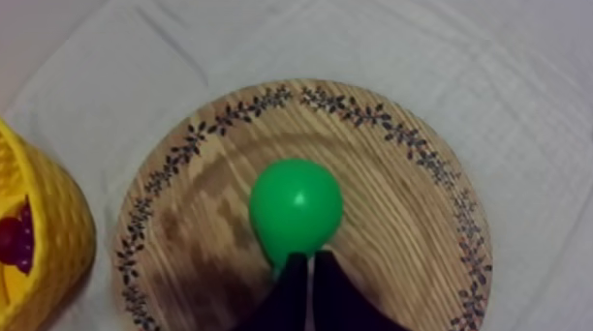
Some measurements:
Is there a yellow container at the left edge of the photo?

Yes, a yellow container is partly visible at the left edge.

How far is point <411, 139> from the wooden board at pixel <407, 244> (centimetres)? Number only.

8.8

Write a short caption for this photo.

Gripper over a decorated wooden plate

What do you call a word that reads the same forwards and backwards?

A palindrome

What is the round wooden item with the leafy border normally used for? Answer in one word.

Serving

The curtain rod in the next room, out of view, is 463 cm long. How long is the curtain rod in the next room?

463 cm

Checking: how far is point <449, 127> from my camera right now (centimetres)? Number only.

31.7

